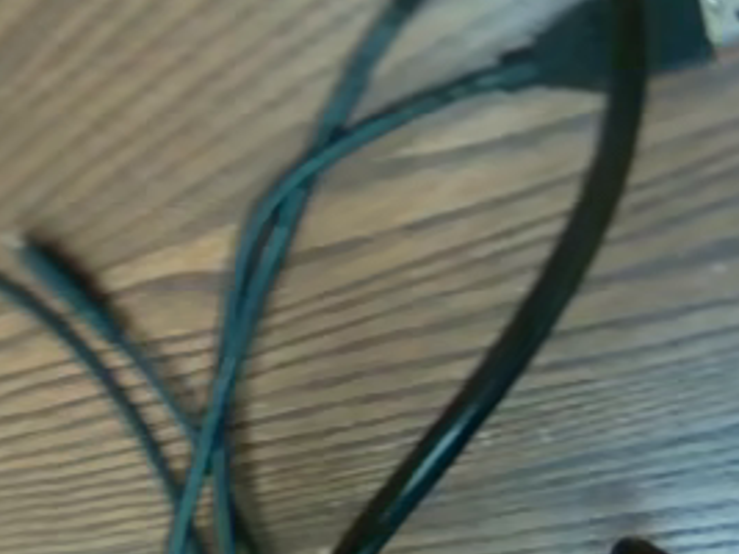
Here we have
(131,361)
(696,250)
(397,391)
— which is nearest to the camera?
(696,250)

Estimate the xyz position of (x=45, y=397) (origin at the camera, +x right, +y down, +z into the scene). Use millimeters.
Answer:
(-92, 35, 246)

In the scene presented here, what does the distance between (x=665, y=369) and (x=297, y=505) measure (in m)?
0.093

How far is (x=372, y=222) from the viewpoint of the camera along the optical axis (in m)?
0.203

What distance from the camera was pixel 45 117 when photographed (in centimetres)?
22.5

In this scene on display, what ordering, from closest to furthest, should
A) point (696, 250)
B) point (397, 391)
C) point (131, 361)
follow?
point (696, 250)
point (397, 391)
point (131, 361)

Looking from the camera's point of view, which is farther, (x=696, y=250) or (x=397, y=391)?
(x=397, y=391)

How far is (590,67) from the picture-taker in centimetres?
18.1

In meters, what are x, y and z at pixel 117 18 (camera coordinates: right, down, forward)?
(-0.062, -0.063, 0.212)

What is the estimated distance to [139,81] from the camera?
0.702 ft

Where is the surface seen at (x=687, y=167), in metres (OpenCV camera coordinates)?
(0.059, -0.021, 0.181)

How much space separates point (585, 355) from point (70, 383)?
0.446 feet

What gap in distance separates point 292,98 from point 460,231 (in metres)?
0.048

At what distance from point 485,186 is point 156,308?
9.0 cm

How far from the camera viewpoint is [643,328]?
0.190 m

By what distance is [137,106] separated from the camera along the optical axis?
0.708 ft

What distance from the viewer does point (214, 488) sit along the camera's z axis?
9.14 inches

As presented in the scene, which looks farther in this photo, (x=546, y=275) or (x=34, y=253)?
(x=34, y=253)

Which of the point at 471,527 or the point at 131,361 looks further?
the point at 131,361

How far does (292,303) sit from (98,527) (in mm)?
96

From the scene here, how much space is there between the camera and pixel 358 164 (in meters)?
0.201

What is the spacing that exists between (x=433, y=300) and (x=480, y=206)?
0.077 feet

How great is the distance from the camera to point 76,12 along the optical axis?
0.707 ft
